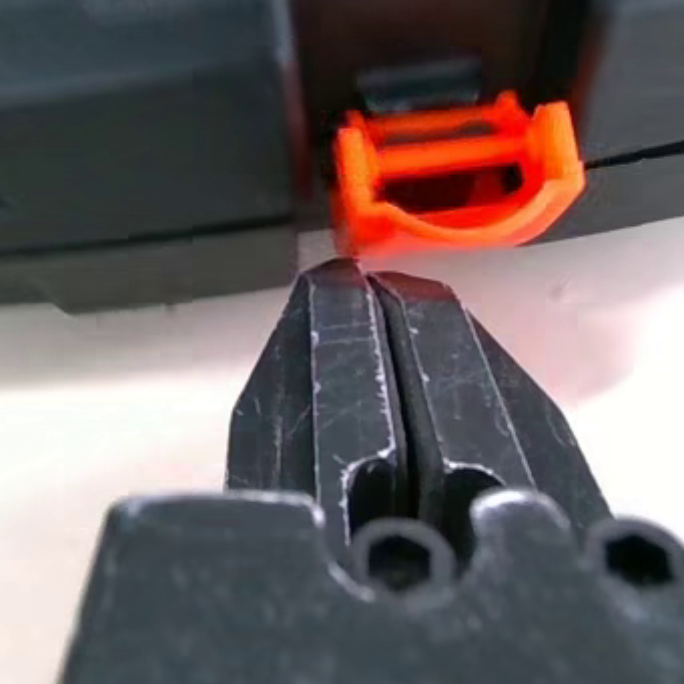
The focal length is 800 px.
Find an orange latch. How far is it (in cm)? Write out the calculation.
Location: (470, 175)
Opposite edges: (337, 184), (581, 162)
Apparent span = sqrt((581 - 337)**2 + (184 - 162)**2) = 245 px
True span ~ 2.8 cm
Distance from the camera = focal length * true span / apparent span = 800 * 2.8 / 245 = 9.1 cm
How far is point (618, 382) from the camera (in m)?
0.122
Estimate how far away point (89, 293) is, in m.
0.126
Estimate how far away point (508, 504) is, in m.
0.055
